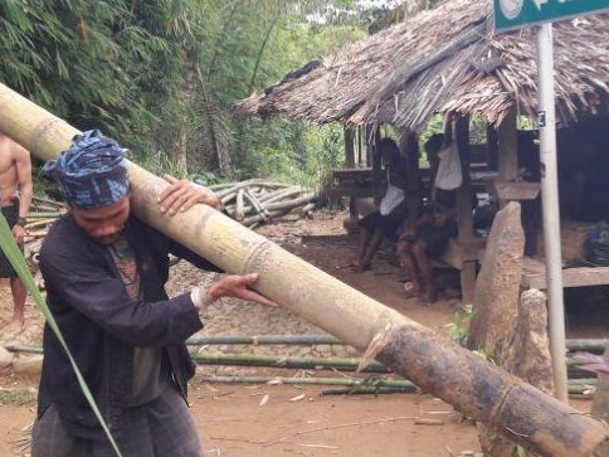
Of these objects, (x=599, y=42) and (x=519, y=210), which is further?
(x=599, y=42)

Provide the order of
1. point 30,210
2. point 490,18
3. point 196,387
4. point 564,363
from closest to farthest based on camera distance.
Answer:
1. point 564,363
2. point 196,387
3. point 490,18
4. point 30,210

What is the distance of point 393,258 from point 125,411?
276 inches

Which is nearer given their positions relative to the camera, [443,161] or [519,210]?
[519,210]

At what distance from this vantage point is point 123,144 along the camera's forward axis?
1164 centimetres

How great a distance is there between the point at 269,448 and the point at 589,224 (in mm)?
3928

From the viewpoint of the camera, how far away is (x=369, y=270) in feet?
29.4

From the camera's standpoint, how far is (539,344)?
3.80 m

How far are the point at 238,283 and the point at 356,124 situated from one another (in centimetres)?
522

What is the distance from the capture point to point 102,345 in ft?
8.24

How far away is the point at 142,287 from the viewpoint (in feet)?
8.38

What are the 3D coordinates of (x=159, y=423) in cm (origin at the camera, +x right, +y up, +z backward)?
(-45, -61, -263)

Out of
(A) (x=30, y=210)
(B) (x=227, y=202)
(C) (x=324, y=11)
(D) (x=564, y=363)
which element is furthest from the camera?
(C) (x=324, y=11)

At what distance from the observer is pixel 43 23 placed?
9.45m

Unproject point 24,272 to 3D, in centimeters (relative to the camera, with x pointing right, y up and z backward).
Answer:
(-53, -8, -158)

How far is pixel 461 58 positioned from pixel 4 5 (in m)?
4.91

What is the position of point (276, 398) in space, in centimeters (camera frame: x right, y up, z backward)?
(-18, -110, -538)

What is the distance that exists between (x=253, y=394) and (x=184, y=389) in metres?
2.81

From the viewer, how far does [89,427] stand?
8.32ft

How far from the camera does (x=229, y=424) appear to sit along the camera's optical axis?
16.2 feet

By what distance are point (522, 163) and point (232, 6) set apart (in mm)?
10273

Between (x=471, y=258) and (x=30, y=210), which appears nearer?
(x=471, y=258)

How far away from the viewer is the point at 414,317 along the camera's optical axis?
6973 mm
